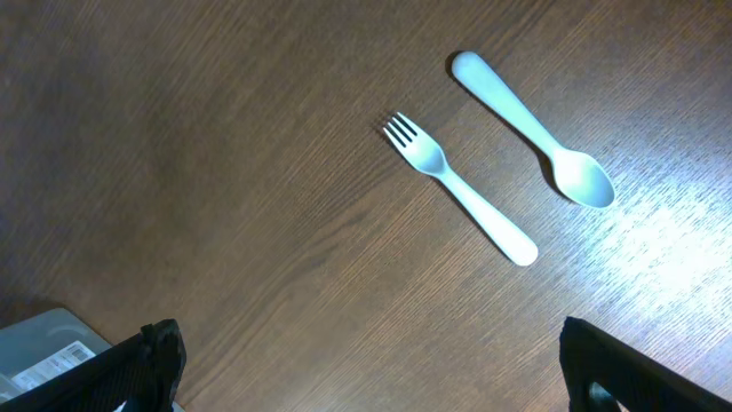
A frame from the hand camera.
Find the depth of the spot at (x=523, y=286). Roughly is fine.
Depth: 307 millimeters.

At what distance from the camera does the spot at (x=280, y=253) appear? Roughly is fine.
320 millimeters.

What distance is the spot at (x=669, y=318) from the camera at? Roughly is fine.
Close to 301 millimeters.

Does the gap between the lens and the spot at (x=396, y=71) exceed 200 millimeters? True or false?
True

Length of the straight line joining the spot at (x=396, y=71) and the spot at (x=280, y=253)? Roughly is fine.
I get 178 millimeters.

